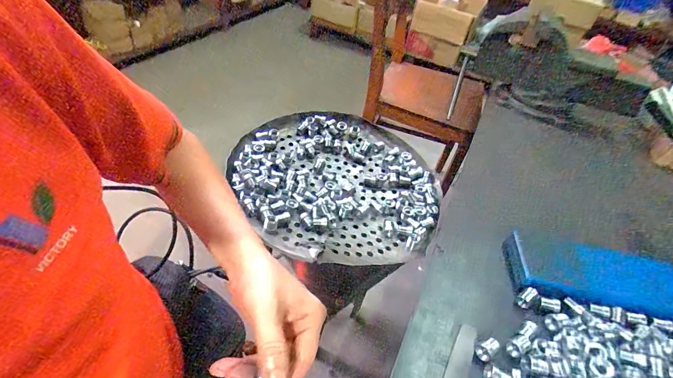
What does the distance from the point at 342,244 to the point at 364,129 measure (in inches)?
11.67

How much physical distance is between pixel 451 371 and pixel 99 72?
44.2 centimetres

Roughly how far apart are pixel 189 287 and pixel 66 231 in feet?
0.821

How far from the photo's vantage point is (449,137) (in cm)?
88.2

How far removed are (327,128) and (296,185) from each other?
0.175m

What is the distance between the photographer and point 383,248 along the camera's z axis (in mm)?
526

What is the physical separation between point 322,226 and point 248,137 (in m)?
0.245

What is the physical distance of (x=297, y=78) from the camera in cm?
58.6

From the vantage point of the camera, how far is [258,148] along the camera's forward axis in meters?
0.614

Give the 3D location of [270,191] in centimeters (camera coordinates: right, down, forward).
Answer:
(-11.0, 0.3, 53.4)

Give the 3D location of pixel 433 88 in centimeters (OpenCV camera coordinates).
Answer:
(21.7, -22.4, 71.7)

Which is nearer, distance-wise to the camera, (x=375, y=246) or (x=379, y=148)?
(x=375, y=246)

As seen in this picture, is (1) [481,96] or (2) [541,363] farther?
(1) [481,96]

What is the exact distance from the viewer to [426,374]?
35.5cm

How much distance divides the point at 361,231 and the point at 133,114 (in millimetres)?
374

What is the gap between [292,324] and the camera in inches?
10.27

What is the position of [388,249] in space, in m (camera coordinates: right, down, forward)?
(0.084, 0.099, 0.524)

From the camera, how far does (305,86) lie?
1.983 ft

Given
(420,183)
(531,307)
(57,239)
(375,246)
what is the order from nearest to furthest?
(57,239), (531,307), (375,246), (420,183)

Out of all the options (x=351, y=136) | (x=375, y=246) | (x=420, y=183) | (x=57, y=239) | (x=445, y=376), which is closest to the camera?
(x=57, y=239)

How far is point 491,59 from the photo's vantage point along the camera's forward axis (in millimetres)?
541

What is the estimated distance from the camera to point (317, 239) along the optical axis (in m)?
0.507

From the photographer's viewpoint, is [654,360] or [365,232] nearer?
[654,360]
